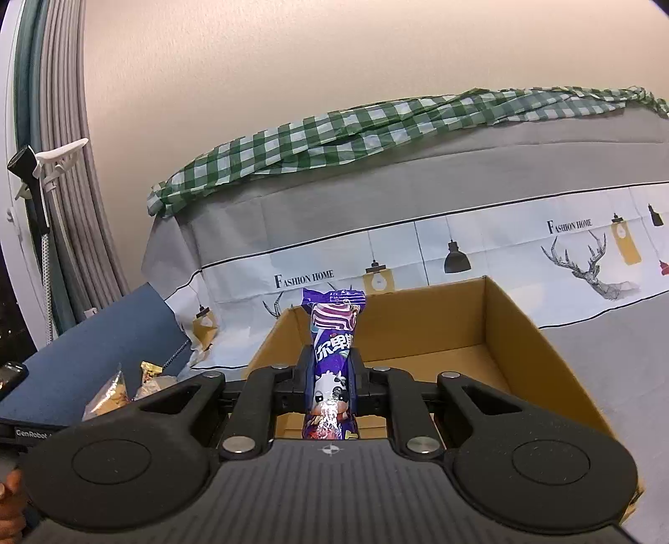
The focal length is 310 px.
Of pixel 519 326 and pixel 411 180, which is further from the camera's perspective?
pixel 411 180

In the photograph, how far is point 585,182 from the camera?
1.746 feet

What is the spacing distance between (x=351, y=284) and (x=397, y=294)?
0.255 meters

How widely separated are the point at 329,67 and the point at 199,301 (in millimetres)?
681

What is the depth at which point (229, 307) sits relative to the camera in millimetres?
687

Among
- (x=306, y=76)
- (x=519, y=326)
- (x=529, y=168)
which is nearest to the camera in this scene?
(x=519, y=326)

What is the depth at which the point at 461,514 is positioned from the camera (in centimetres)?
3.7

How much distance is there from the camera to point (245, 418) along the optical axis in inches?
2.65

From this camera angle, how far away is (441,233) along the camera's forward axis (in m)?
0.608

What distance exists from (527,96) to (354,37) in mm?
477

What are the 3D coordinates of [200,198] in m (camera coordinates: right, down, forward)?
(-0.306, -0.194, 0.665)

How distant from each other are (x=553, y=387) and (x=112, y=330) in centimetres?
63.0

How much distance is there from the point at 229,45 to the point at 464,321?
94.5cm

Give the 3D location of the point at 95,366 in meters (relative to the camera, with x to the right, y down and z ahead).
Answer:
(-0.373, 0.135, 0.376)

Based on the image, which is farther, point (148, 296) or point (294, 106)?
point (294, 106)

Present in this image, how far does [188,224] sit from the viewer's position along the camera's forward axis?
0.685m

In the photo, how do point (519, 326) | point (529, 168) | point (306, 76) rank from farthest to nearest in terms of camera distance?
point (306, 76)
point (529, 168)
point (519, 326)

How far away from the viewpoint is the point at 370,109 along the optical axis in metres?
0.629

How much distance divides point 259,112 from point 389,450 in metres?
0.883

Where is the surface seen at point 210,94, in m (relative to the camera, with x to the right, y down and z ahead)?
(-0.358, -0.550, 0.751)

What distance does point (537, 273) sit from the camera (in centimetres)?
54.4

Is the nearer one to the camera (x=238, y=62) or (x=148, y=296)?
(x=148, y=296)

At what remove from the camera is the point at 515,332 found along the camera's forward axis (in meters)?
0.290
